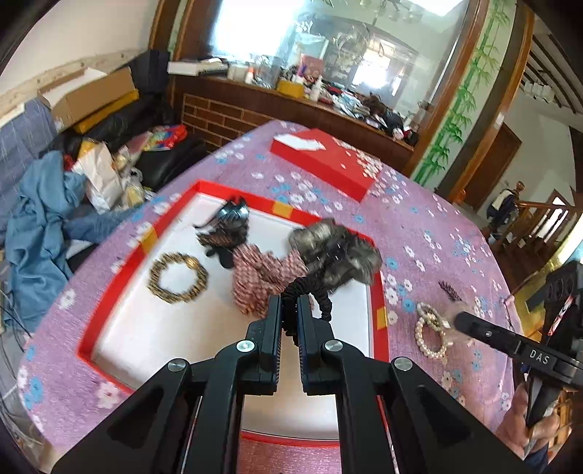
Question: Figure out whether the point at [293, 271] or the flat red box @ [328, 164] is nearer the camera.
Answer: The point at [293, 271].

Question: Figure out whether the checked scrunchie @ [262, 272] or the dark clip @ [229, 219] is nearer the camera.
Answer: The checked scrunchie.

Question: Figure out whether the purple flowered tablecloth @ [437, 237] or the red-rimmed white tray @ [135, 335] is nearer the camera.
Answer: The red-rimmed white tray.

Question: Figure out whether the grey furry scrunchie @ [335, 252] or the point at [372, 110] is nearer the camera.
Answer: The grey furry scrunchie @ [335, 252].

Question: Figure out whether the dark barrette @ [450, 290] or the point at [121, 247] is nearer the camera.
Answer: The point at [121, 247].

Question: Figure out whether the point at [454, 147] or the point at [102, 178] is nearer the camera.
Answer: The point at [102, 178].

Question: What is the distance between the camera and the point at [321, 186]?
Answer: 17.1 inches.

Question: Work out how far the point at [282, 414] is from the camera's viewpoint.
Answer: 5.8 inches.

